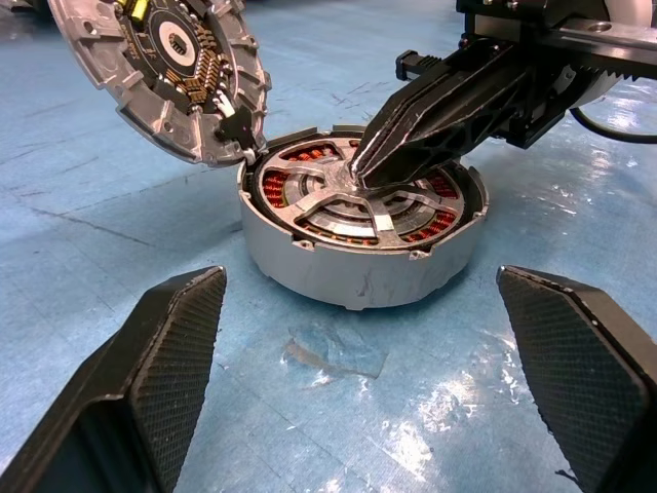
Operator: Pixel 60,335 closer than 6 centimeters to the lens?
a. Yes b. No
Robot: b
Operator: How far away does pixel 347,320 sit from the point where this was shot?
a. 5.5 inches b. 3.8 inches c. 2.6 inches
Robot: a
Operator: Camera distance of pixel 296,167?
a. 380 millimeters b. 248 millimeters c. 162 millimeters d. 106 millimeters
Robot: c
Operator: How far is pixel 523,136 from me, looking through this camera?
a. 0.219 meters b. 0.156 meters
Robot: b
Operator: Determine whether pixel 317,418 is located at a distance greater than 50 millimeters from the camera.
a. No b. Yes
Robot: b
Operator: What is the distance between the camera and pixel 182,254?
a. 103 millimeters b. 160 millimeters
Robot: b
